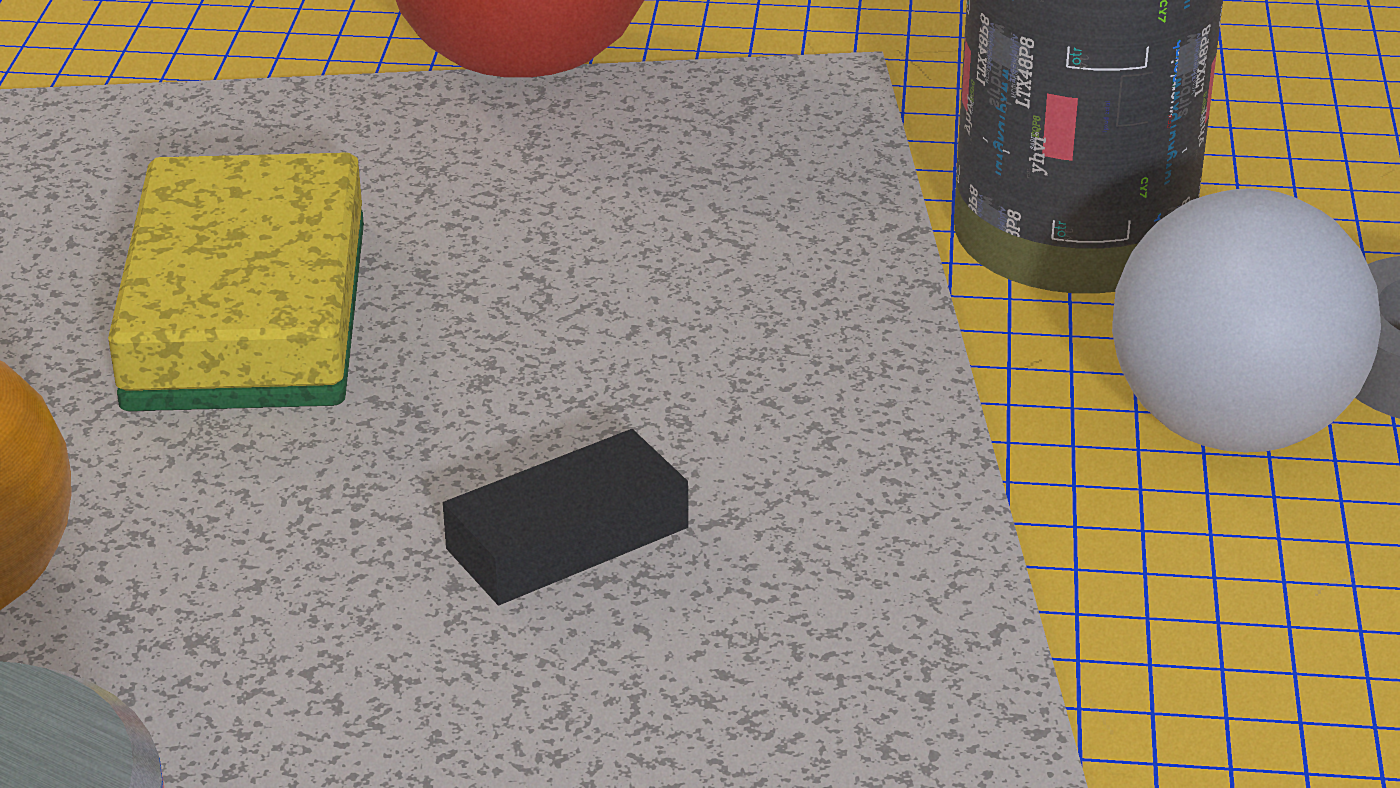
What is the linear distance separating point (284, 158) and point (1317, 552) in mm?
306

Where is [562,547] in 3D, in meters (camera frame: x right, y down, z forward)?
(-0.033, 0.037, 0.656)

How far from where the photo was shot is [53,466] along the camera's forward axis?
2.071ft

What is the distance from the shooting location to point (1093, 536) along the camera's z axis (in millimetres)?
678

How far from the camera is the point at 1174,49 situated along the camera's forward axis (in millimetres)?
725

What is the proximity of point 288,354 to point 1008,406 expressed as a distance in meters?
0.189

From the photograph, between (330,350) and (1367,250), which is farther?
(1367,250)

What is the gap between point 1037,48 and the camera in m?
0.725

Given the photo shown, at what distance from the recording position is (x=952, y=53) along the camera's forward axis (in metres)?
0.876

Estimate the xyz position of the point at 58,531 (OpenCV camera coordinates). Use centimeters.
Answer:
(-14.9, 3.2, 63.7)

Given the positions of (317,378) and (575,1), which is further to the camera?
(575,1)

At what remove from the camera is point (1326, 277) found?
66.6 cm

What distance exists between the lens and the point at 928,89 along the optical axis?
33.76 inches

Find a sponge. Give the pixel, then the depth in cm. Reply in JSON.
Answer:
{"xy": [240, 283], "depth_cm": 72.2}

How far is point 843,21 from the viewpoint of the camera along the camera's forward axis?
0.894 meters

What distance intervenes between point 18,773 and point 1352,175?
0.503m

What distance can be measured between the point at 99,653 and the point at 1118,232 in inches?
11.75

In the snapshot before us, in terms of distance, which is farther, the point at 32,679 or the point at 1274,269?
the point at 1274,269
